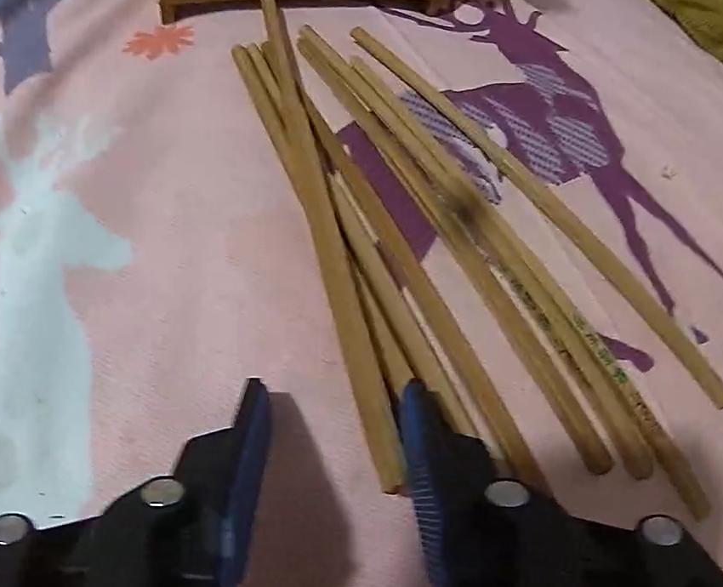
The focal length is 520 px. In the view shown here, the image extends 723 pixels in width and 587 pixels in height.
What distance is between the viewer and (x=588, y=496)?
0.429 feet

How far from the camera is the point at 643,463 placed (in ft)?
0.447

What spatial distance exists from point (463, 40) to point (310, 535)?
8.64 inches

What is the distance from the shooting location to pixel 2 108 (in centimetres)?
15.6

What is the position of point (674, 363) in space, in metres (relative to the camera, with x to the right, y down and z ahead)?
(0.109, 0.026, 0.159)

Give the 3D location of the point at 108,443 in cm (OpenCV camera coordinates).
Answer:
(-6.1, 3.8, 11.4)

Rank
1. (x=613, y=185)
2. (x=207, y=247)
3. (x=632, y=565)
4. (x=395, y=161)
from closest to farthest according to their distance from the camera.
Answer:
(x=632, y=565)
(x=207, y=247)
(x=395, y=161)
(x=613, y=185)

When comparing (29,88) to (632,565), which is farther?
(29,88)

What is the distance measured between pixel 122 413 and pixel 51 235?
2.39 inches

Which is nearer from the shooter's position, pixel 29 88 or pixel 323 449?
pixel 323 449

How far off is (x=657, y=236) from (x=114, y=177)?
0.202 m

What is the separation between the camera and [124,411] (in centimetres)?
11.9

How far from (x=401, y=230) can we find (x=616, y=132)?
0.421ft

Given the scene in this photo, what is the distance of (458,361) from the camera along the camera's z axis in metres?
0.142

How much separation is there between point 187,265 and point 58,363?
0.151 ft

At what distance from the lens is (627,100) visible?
0.228 meters

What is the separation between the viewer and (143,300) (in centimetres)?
13.4

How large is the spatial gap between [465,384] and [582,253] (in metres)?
0.071

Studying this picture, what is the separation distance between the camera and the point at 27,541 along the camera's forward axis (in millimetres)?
61

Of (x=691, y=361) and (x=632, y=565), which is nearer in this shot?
(x=632, y=565)

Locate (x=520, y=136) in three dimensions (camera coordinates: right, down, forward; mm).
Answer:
(64, -62, 197)

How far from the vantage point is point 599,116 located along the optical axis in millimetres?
215

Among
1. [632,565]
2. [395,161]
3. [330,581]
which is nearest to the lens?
[632,565]
